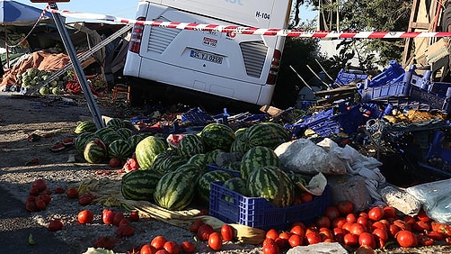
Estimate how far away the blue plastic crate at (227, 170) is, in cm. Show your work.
Edge pixels: (206, 167), (240, 174)
Physical size ≈ 33.4 cm
Size in pixels = √((240 − 206)² + (174 − 167)²) = 35 px
Focal length ≈ 490 px
Distance from the camera = focal length × physical size ÷ size in pixels = 490 × 33.4 ÷ 35 = 467.6 cm
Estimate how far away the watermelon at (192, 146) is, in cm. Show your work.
Edge pixels: (177, 147), (204, 147)
Physical size ≈ 31.8 cm
Size in pixels = 204 − 177 = 27 px
Distance from the camera = focal length × physical size ÷ size in pixels = 490 × 31.8 ÷ 27 = 577.1 cm
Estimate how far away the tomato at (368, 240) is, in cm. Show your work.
Edge pixels: (358, 240), (375, 240)
Physical size ≈ 13.0 cm
Size in pixels = 375 − 358 = 17 px
Distance from the camera = focal length × physical size ÷ size in pixels = 490 × 13.0 ÷ 17 = 374.7 cm
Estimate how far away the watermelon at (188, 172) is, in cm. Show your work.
Edge pixels: (176, 168), (198, 181)
Physical size ≈ 24.4 cm
Size in pixels = √((198 − 176)² + (181 − 168)²) = 26 px
Distance from the camera = focal length × physical size ÷ size in pixels = 490 × 24.4 ÷ 26 = 459.8 cm
